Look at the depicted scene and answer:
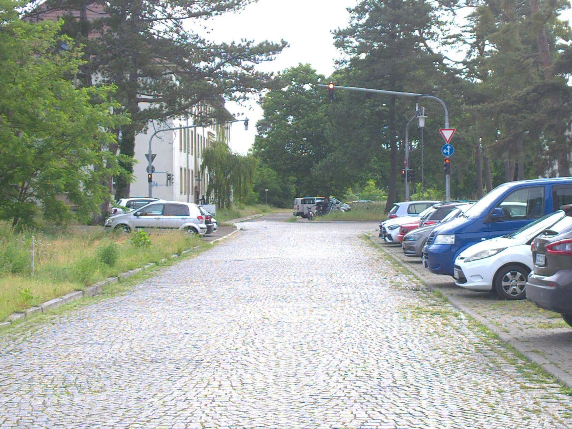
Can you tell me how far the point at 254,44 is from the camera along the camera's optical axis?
6548cm

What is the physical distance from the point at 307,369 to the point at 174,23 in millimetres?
57853

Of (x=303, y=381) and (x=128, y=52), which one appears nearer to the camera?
(x=303, y=381)

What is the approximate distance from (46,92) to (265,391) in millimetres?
35883

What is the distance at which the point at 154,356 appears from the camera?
12042mm

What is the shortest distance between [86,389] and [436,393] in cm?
294

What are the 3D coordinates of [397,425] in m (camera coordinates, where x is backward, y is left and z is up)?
(-8.36, -0.76, -1.43)

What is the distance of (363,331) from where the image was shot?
1444 centimetres

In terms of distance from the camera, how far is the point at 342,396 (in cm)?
963

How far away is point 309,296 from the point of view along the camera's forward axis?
19.7 meters

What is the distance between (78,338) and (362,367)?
14.0 feet

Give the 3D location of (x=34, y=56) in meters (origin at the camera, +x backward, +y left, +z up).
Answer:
(-44.32, 9.10, 5.67)

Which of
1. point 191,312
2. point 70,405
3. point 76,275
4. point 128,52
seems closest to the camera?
point 70,405

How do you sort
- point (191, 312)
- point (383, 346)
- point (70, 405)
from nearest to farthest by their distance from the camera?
point (70, 405)
point (383, 346)
point (191, 312)

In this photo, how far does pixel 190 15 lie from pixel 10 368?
5804cm

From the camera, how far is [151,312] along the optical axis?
681 inches

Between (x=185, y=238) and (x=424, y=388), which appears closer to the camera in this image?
(x=424, y=388)

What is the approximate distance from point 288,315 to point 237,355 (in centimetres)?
431

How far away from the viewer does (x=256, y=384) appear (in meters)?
10.3

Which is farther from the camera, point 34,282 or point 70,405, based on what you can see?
point 34,282

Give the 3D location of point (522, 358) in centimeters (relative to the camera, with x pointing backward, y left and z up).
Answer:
(-1270, -245, -149)

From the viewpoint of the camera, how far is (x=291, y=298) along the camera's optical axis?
63.2 ft

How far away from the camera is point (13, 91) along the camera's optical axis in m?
42.5
